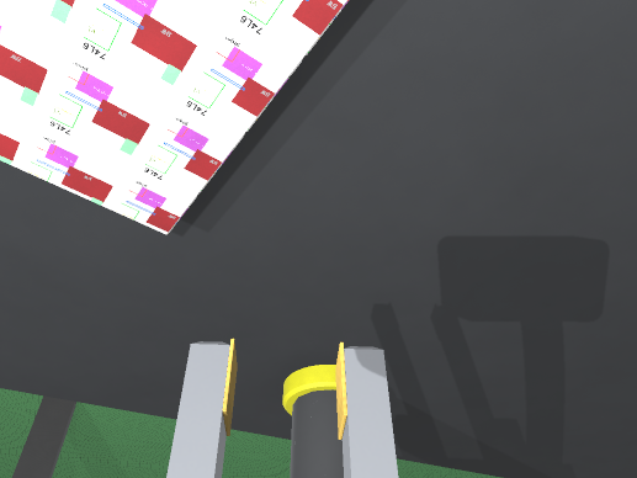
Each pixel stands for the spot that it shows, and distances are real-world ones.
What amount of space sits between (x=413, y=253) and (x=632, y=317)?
195mm

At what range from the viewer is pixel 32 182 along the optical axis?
0.320m

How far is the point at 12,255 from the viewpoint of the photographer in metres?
0.371

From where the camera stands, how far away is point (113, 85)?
0.812 ft

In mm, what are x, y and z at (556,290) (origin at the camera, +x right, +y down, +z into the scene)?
(177, 38, 400)

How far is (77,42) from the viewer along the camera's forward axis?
231mm

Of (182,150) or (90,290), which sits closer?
(182,150)

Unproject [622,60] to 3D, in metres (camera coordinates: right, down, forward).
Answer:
(0.150, -0.088, 0.264)

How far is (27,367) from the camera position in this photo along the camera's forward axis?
0.492 meters

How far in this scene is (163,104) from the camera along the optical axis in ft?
0.839

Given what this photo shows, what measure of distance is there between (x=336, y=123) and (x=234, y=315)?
0.203 m

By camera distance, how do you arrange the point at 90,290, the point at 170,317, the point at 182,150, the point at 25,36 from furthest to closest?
the point at 170,317, the point at 90,290, the point at 182,150, the point at 25,36

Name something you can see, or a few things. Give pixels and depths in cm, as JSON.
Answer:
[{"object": "book", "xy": [113, 46], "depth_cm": 23.3}]

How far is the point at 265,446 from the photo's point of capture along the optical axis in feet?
7.637

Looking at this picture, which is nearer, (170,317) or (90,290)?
(90,290)

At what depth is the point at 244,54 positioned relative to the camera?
0.237 m
